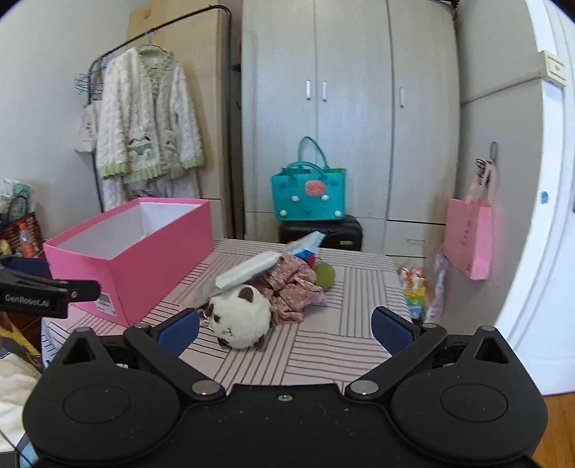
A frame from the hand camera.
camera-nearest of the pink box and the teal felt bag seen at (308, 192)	The pink box.
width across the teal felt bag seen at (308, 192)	29.5 cm.
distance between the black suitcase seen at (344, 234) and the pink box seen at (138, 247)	85.9 cm.
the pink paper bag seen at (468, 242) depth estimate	81.2 cm.
